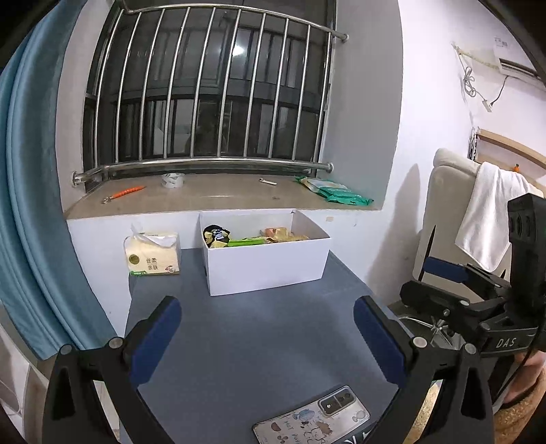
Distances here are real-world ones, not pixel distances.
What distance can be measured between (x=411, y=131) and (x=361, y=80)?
36.8 centimetres

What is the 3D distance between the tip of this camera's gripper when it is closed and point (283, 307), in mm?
322

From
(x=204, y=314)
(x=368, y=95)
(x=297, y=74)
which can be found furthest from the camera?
(x=297, y=74)

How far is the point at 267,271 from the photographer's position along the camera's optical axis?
17.75 inches

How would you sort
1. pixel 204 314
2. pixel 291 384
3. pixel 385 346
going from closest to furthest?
1. pixel 385 346
2. pixel 291 384
3. pixel 204 314

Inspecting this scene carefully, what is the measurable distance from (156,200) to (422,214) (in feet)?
4.10

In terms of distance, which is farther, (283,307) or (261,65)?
(261,65)

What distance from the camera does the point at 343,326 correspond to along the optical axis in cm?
38.8

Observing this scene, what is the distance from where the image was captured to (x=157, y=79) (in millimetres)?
664

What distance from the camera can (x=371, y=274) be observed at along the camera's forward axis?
0.98m

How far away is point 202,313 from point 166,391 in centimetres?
18.0

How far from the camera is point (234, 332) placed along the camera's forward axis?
1.160 feet

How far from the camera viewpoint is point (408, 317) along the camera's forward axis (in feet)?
3.43

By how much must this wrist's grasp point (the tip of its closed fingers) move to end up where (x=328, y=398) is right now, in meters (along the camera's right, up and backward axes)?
(0.089, -0.206, -0.105)

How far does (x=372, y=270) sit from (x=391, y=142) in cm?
62.3

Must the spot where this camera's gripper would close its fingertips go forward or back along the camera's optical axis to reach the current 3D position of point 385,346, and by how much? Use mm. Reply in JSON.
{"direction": "back", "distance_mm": 58}

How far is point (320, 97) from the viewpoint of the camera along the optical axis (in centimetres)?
99.5

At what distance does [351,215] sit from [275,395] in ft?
2.18

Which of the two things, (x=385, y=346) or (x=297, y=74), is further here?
(x=297, y=74)

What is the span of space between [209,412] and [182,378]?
7.0cm

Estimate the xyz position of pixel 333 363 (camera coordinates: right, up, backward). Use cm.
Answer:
(11.3, -22.0, -30.6)

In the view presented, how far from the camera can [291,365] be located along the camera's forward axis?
301 millimetres

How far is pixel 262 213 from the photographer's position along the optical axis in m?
0.61

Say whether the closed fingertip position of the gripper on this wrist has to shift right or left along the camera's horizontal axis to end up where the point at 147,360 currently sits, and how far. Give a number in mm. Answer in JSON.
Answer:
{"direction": "left", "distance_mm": 51}

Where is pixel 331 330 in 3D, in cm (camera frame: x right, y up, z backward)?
(12.4, -18.7, -37.7)

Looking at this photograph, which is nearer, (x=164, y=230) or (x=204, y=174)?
(x=164, y=230)

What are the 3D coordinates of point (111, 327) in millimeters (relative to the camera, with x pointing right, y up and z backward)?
(-644, -370, -617)
